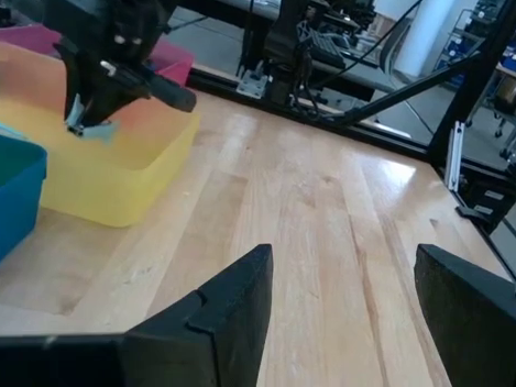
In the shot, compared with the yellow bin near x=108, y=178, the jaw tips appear lower.
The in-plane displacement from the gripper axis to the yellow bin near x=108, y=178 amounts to 17.6 centimetres to the left and 3.3 centimetres down.
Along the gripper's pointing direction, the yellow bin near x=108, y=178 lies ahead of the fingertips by 18.3 centimetres.
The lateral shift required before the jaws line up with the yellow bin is 17.6 centimetres to the left.
